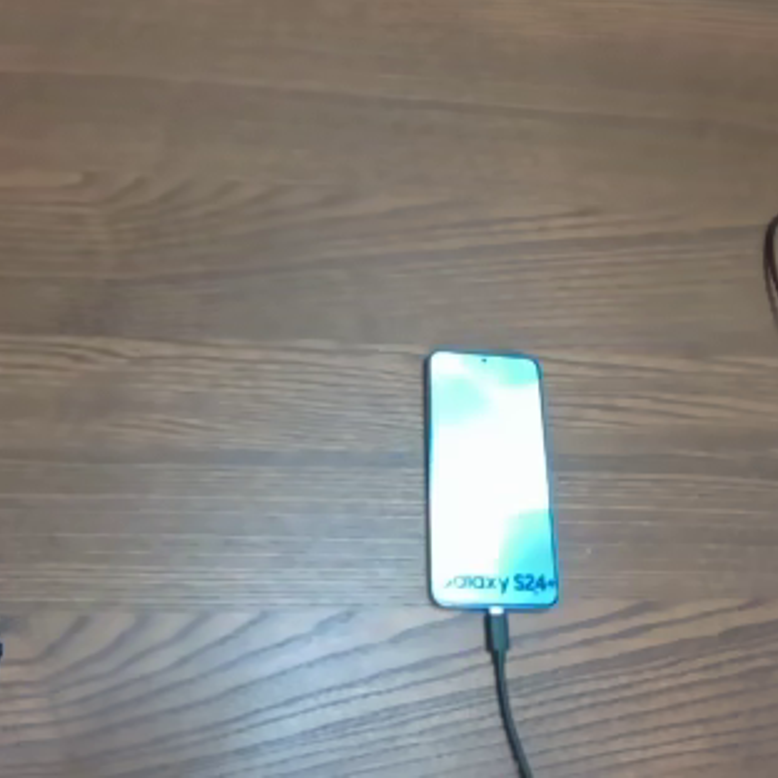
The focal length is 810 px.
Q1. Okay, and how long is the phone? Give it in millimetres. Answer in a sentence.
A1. I make the phone about 157 mm.

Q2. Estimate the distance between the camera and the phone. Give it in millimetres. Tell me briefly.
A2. Roughly 492 mm from the viewpoint.

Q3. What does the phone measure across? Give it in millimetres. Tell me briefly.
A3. About 77 mm, judging by the image.

